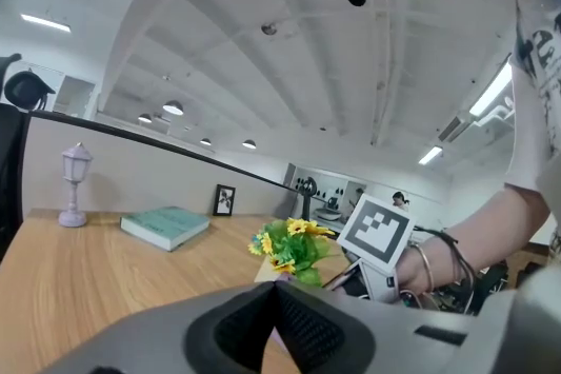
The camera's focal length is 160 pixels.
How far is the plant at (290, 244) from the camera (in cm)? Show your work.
Physical size ≈ 9.7 cm
Opposite edges: (283, 272), (298, 219)
Apparent size = √((298 − 283)² + (272 − 219)²) = 55 px
Distance = focal length × physical size ÷ apparent size = 160 × 9.7 ÷ 55 = 28.2 cm
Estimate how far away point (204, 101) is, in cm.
429.4
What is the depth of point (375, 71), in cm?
196.3
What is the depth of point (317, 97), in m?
3.564
